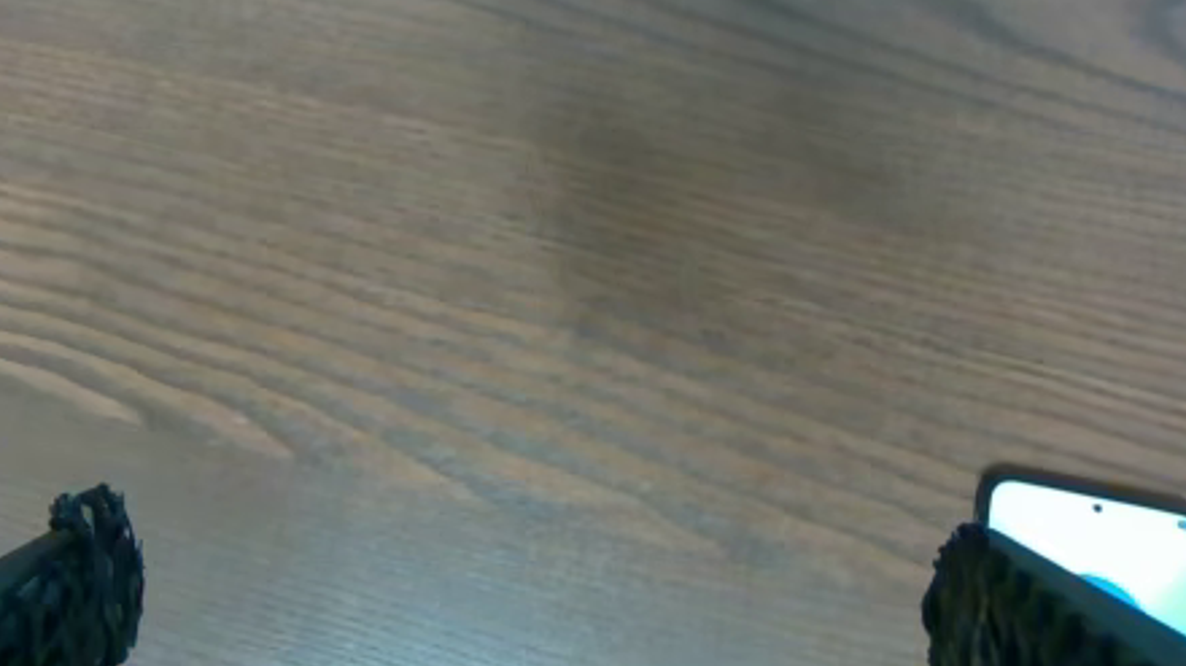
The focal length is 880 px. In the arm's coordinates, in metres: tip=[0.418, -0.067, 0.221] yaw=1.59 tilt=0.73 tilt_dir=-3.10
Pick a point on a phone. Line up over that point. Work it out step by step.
Phone: pixel (1122, 535)
Where the gripper would land: (538, 537)
Error right in the picture ≈ 0.200 m
Error up in the picture ≈ 0.002 m
Picture right, in the arm's axes = (cos(yaw), sin(yaw)) = (cos(1.59), sin(1.59)) = (-0.019, 1.000)
Picture up, in the arm's axes = (-sin(yaw), cos(yaw)) = (-1.000, -0.019)
Move = error right × picture right + error up × picture up = 0.200 × (-0.019, 1.000) + 0.002 × (-1.000, -0.019) = (-0.006, 0.200) m
Goal = tip + move = (0.418, -0.067) + (-0.006, 0.200) = (0.412, 0.133) m
Distance to move = √((-0.006)² + 0.200²) = 0.200 m
Lined up before the move (within 0.02 m)? 0.200 ≥ 0.02, so no
